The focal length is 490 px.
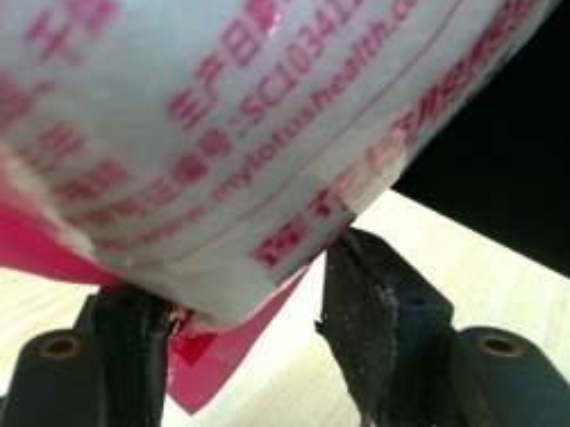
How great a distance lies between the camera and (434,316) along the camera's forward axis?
78 mm

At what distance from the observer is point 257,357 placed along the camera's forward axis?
178mm

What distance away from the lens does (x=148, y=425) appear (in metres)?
0.07

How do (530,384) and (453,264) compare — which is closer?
(530,384)

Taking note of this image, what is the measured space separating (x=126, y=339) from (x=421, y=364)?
4.6 centimetres

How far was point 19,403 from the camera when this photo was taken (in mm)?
53

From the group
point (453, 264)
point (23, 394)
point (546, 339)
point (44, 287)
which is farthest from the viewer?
point (453, 264)

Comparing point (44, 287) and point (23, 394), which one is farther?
point (44, 287)

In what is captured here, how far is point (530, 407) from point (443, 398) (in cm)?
1.7

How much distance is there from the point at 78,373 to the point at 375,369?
0.158 ft

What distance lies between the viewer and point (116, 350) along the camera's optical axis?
2.75 inches

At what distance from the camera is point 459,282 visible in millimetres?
268

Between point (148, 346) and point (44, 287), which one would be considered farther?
point (44, 287)

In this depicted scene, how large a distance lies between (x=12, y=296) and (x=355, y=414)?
127 millimetres

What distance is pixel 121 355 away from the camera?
0.07m

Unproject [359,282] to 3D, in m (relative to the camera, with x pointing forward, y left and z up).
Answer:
(0.090, -0.013, -0.012)

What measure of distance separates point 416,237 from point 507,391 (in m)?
0.23

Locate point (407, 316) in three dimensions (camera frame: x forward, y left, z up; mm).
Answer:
(77, -18, -16)

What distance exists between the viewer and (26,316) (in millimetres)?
158

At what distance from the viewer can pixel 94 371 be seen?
0.06 meters

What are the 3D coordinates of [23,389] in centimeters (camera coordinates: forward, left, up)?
(5.5, 3.1, -2.1)

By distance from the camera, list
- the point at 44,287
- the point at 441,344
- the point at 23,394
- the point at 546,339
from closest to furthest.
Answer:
1. the point at 23,394
2. the point at 441,344
3. the point at 44,287
4. the point at 546,339
